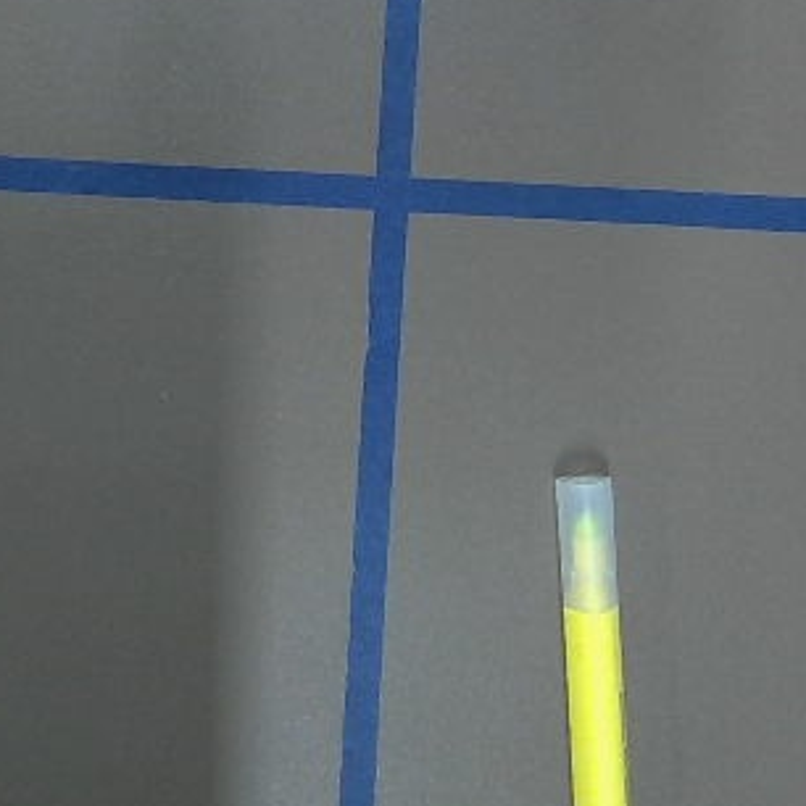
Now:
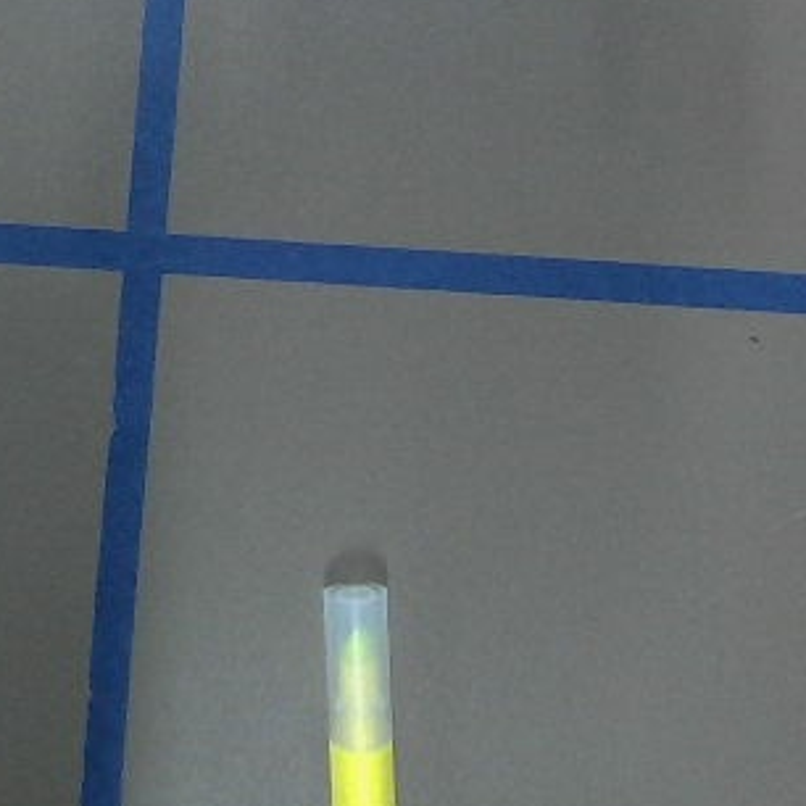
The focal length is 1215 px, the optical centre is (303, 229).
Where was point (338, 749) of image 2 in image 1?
[572, 611]
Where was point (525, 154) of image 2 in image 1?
[721, 103]
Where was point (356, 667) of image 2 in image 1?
[588, 541]
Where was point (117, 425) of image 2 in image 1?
[371, 342]
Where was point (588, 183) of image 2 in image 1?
[777, 127]
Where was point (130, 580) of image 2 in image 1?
[385, 474]
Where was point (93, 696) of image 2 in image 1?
[355, 573]
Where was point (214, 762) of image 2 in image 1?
[460, 628]
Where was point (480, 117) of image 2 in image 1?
[682, 72]
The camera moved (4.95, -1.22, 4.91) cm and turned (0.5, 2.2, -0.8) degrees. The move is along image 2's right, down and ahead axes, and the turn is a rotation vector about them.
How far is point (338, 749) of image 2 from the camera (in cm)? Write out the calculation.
In image 1: (572, 611)
Lens distortion: small
With the camera's turn undone = (572, 611) rotated by (-0.5, -2.2, 0.8) degrees = (519, 623)
Shift in x = 519 − 338 = 181 px
Pixels from centre = 519 − 303 = 216 px
Depth = (focal length × move right − pixels from centre × move ahead) / shift = (1215 × 4.95 − 216 × 4.91) / 181 = (6014.25 − 1060.56) / 181 = 4953.69 / 181 = 27.4 cm
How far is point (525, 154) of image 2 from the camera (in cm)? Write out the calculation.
In image 1: (721, 103)
Lens distortion: small
With the camera's turn undone = (721, 103) rotated by (-0.5, -2.2, 0.8) degrees = (671, 121)
Shift in x = 671 − 525 = 146 px
Pixels from centre = 671 − 303 = 368 px
Depth = (focal length × move right − pixels from centre × move ahead) / shift = (1215 × 4.95 − 368 × 4.91) / 146 = (6014.25 − 1806.88) / 146 = 4207.37 / 146 = 28.8 cm
